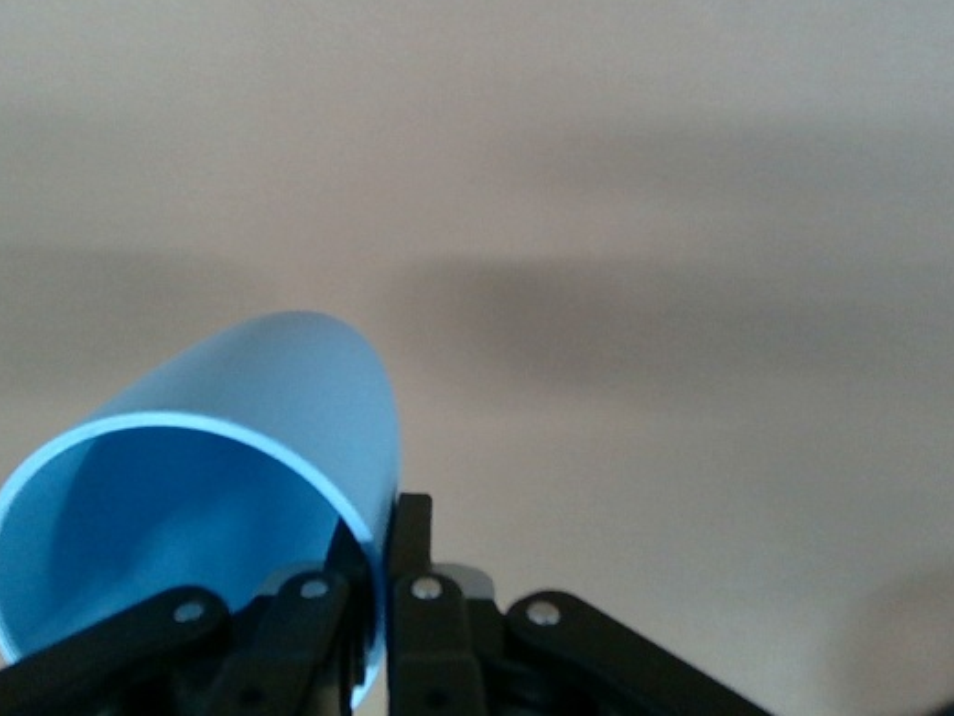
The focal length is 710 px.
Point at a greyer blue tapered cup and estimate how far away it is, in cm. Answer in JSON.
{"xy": [216, 477], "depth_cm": 21.0}
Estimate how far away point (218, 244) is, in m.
0.350
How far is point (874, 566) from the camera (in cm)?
42.0
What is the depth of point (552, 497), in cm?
40.3
